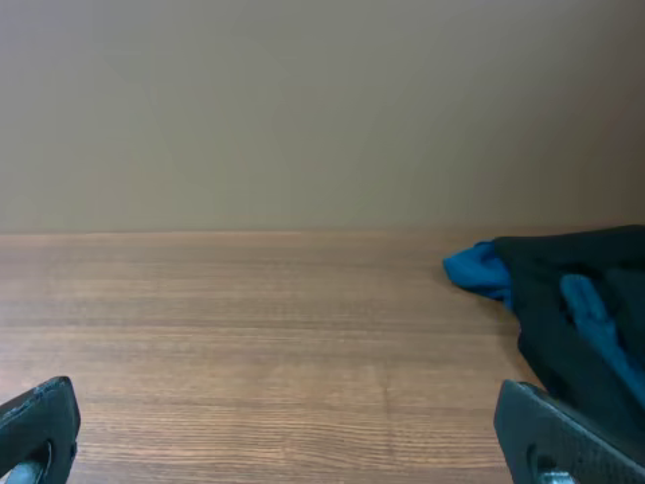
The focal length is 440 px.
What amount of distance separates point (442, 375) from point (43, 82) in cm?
56.6

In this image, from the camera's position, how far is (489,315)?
0.452 metres

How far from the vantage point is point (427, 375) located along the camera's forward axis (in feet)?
1.216

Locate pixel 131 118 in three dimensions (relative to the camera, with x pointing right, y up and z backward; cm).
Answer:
(-24.7, 15.8, -54.6)

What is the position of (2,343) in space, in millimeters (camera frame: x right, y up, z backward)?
(-309, -98, -399)

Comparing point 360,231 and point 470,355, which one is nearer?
point 470,355

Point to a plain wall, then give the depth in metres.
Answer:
[276, 108], 0.545 metres

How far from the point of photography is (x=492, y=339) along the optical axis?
1.371ft

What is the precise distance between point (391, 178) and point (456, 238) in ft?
0.405

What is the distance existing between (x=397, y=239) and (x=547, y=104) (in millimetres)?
250

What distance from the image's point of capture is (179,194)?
59.8 centimetres

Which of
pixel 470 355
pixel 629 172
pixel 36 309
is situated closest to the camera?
pixel 470 355

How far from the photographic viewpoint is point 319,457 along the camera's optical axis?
29.7cm

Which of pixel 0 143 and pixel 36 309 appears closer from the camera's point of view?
pixel 36 309

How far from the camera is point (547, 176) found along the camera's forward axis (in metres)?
0.600

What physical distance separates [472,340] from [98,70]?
52.2 cm

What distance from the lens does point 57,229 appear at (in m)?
0.619

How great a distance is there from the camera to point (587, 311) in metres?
0.387
